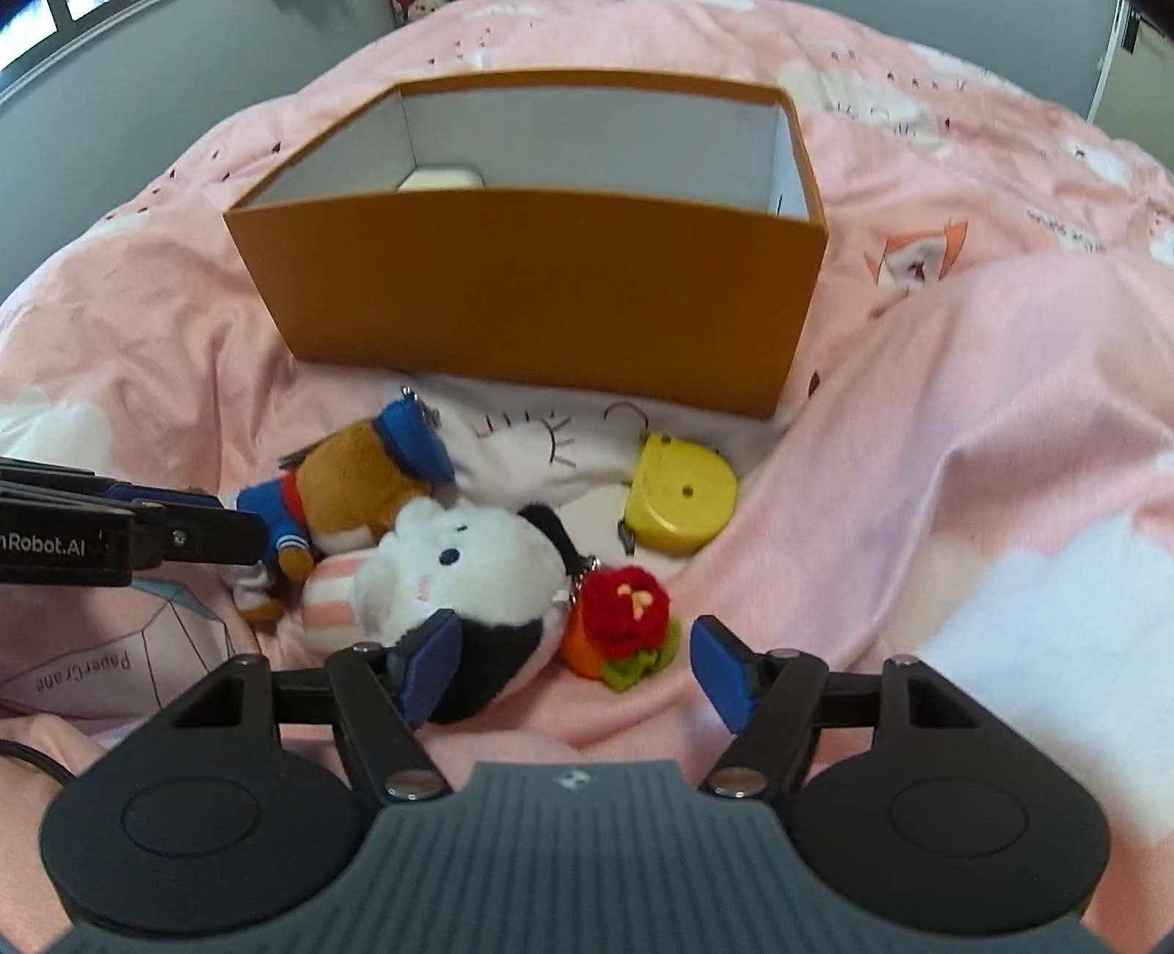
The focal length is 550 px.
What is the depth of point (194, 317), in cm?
29.8
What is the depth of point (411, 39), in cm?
68.2
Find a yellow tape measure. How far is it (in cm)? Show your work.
Position in the image: (679, 496)
Endpoints: (631, 483), (731, 516)
Size in the image = sqrt((731 - 631)**2 + (516 - 483)**2) = 105 px
Physical size ~ 4.9 cm
Depth = focal length * physical size / size in the image = 550 * 4.9 / 105 = 25.7 cm
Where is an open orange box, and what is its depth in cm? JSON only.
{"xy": [544, 287], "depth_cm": 23.6}
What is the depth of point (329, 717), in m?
0.081
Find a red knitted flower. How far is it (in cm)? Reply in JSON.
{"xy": [624, 610], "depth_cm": 20.0}
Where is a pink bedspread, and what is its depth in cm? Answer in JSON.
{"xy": [991, 441], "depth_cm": 14.0}
